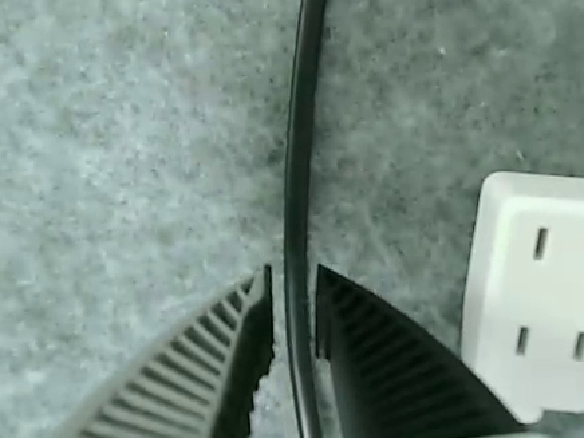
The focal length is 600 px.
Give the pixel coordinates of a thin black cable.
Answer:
(299, 106)

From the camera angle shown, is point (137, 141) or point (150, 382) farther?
point (137, 141)

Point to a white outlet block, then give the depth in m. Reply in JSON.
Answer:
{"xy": [553, 288], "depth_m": 0.119}

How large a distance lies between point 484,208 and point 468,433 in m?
0.06

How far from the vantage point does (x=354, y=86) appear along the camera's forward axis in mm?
134

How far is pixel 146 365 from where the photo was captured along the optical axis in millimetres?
98

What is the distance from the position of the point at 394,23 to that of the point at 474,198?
4.4cm

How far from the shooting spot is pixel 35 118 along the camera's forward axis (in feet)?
0.47

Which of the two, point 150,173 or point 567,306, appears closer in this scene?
point 567,306

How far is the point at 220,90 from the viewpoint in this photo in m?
0.14

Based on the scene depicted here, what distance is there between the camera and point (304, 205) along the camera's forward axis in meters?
0.14

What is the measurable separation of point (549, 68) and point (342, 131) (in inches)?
1.89

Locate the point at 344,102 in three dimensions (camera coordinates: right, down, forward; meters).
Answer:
(0.012, -0.026, 0.135)

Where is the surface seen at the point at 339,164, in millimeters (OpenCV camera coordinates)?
(11, -13, 138)

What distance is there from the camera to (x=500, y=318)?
4.81 inches

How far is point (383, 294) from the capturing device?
0.472 ft

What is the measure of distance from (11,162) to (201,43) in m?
0.05

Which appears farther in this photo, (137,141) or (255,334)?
(137,141)

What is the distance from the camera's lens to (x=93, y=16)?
5.34 inches
